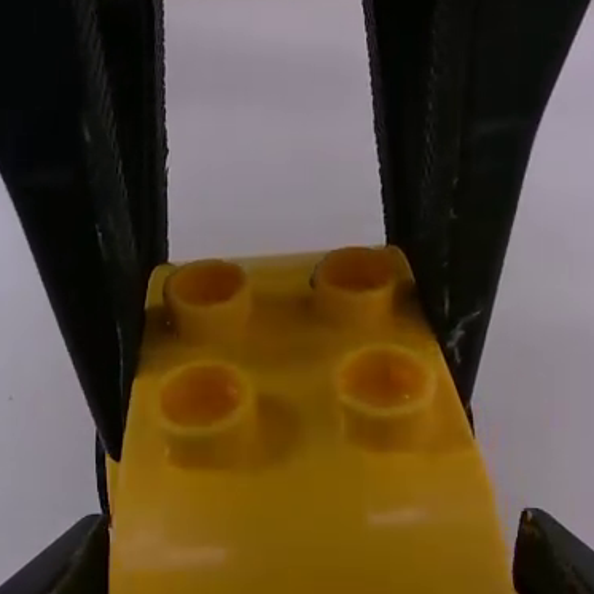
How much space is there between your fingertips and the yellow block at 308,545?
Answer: 44 millimeters
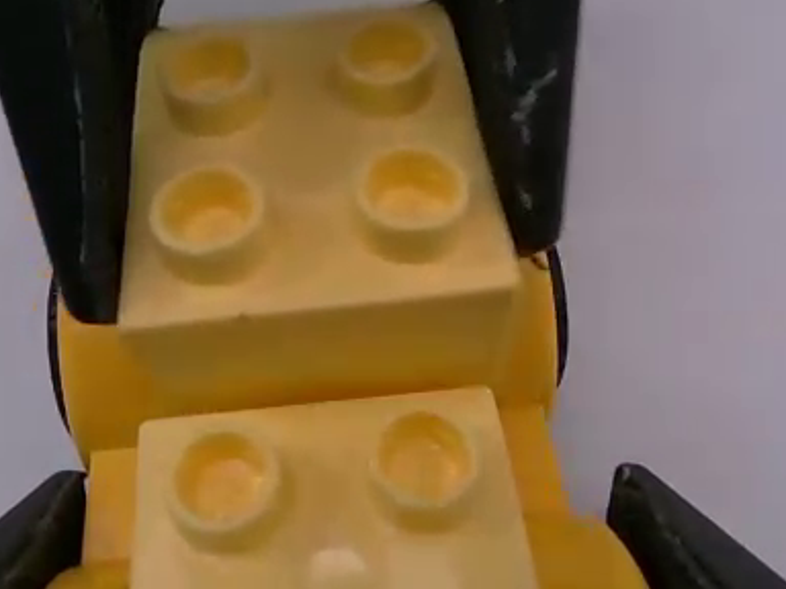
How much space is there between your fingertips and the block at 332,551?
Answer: 32 millimeters
